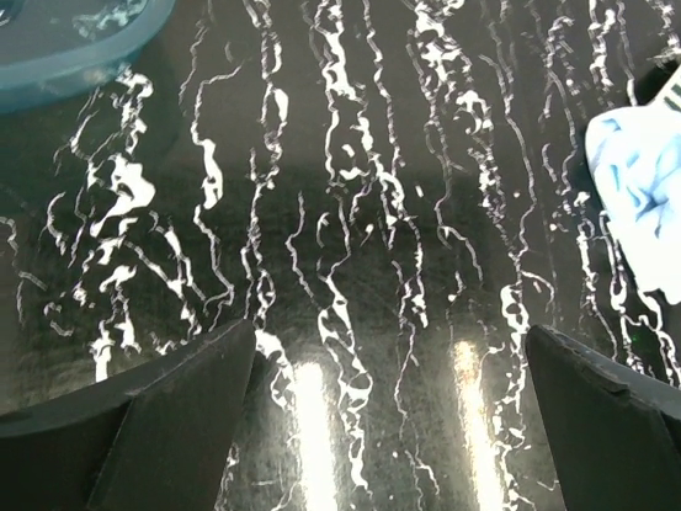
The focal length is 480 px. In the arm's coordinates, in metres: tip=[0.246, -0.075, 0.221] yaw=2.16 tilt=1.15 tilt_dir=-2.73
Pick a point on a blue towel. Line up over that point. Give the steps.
Blue towel: pixel (669, 185)
Where the gripper would land: (278, 364)
Gap right in the picture ≈ 0.348 m
Gap up in the picture ≈ 0.177 m
Picture right, in the arm's axes = (cos(yaw), sin(yaw)) = (cos(2.16), sin(2.16)) = (-0.556, 0.831)
Picture up, in the arm's axes = (-sin(yaw), cos(yaw)) = (-0.831, -0.556)
Move = gap right · picture right + gap up · picture up = 0.348 · (-0.556, 0.831) + 0.177 · (-0.831, -0.556) = (-0.341, 0.191) m
Target = tip + move = (0.246, -0.075) + (-0.341, 0.191) = (-0.095, 0.116) m
Distance to move = √((-0.341)² + 0.191²) = 0.391 m
Already lined up (within 0.02 m)? 0.391 ≥ 0.02, so no
